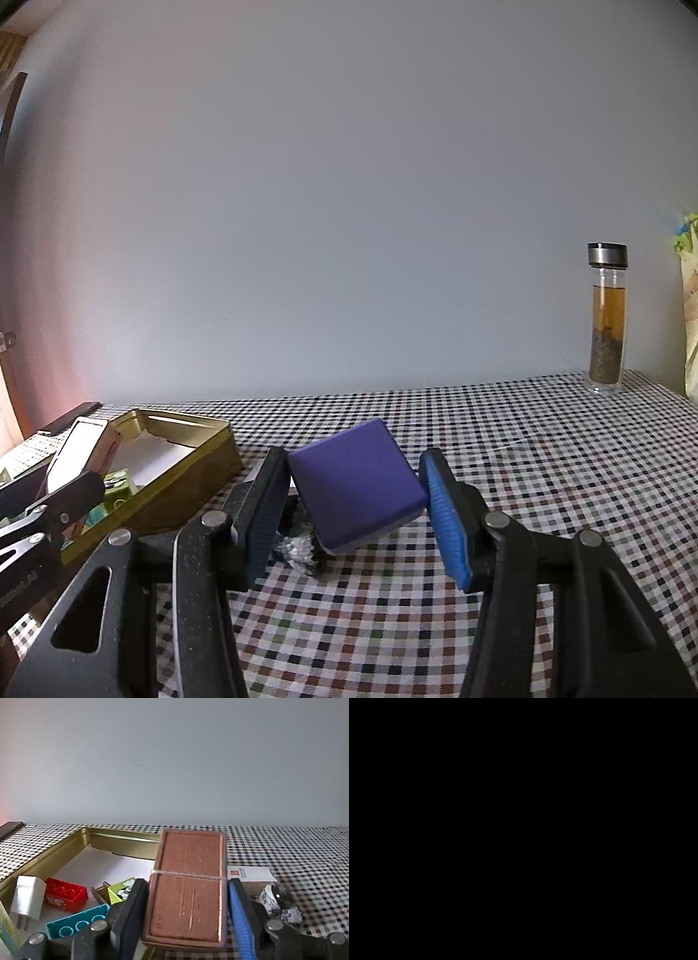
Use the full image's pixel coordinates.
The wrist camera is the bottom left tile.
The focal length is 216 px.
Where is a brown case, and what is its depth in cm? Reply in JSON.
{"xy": [188, 888], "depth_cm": 11.0}
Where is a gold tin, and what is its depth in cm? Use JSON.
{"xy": [66, 851], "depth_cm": 29.9}
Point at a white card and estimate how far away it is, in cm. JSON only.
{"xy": [252, 874], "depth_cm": 26.9}
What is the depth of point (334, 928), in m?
0.193
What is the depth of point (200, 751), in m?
0.460
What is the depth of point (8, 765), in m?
0.449
